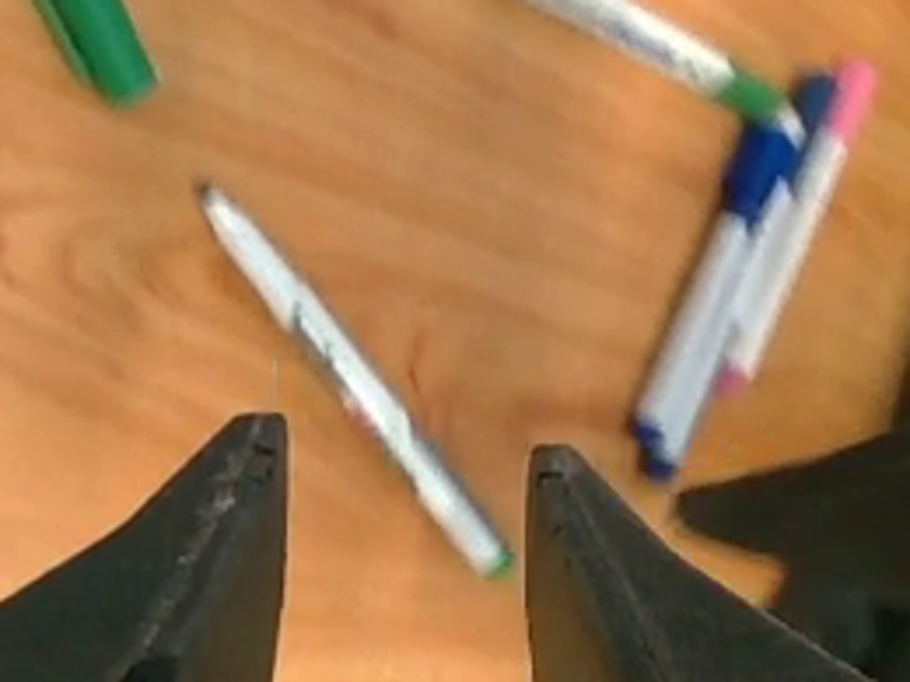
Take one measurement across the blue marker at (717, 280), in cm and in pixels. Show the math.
Real span ≈ 11.6 cm
Edges: (645, 469), (783, 110)
Span in pixels = sqrt((783 - 645)^2 + (469 - 110)^2) = 385 px
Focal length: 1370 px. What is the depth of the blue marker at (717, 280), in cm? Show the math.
Distance from the camera = focal length * real span / span in pixels = 1370 * 11.6 / 385 = 41.3 cm
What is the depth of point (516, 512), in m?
0.356
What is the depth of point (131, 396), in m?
0.277
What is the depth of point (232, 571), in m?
0.105
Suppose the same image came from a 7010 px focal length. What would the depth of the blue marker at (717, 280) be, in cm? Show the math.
Distance from the camera = focal length * real span / span in pixels = 7010 * 11.6 / 385 = 211.2 cm
